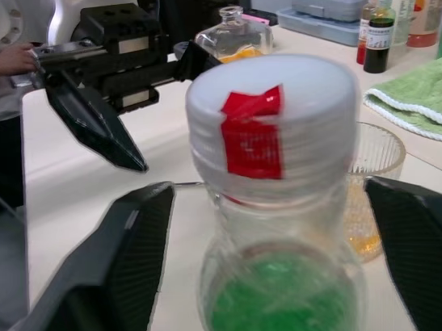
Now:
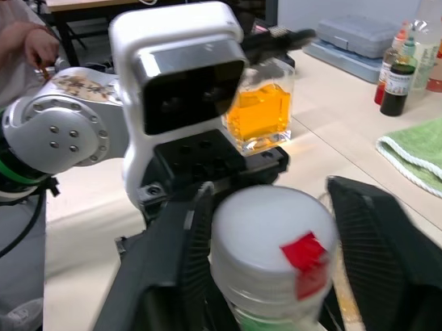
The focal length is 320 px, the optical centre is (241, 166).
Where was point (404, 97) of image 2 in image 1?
[386, 52]
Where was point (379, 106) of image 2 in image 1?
[362, 65]
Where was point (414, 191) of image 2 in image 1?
[407, 137]
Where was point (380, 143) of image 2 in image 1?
[367, 96]
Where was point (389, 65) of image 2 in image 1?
[367, 21]
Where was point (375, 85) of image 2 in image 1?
[355, 48]
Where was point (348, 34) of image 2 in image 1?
[323, 0]
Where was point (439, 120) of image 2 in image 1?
[423, 67]
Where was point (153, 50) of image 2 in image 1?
out of view
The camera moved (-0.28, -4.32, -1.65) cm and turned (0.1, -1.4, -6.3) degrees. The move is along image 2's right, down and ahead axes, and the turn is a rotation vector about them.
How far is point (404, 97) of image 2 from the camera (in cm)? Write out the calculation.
In image 1: (386, 52)
Lens distortion: small
Corrected for the turn = (386, 52) rotated by (-0.1, 1.4, 6.3) degrees = (407, 68)
Shift in y = 68 - 97 = -29 px
Pixels from centre = 68 - 166 = -98 px
Depth = (focal length * move down - pixels from centre * move ahead) / shift = (320 * (-4.32) - (-98) * (-1.65)) / (-29) = (-1382.4 - 161.7) / (-29) = -1544.1 / (-29) = 53.2 cm
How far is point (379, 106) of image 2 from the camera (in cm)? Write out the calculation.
In image 1: (362, 65)
Lens distortion: small
Corrected for the turn = (362, 65) rotated by (-0.1, 1.4, 6.3) degrees = (381, 79)
Shift in y = 79 - 106 = -27 px
Pixels from centre = 79 - 166 = -87 px
Depth = (focal length * move down - pixels from centre * move ahead) / shift = (320 * (-4.32) - (-87) * (-1.65)) / (-27) = (-1382.4 - 143.55) / (-27) = -1525.95 / (-27) = 56.5 cm
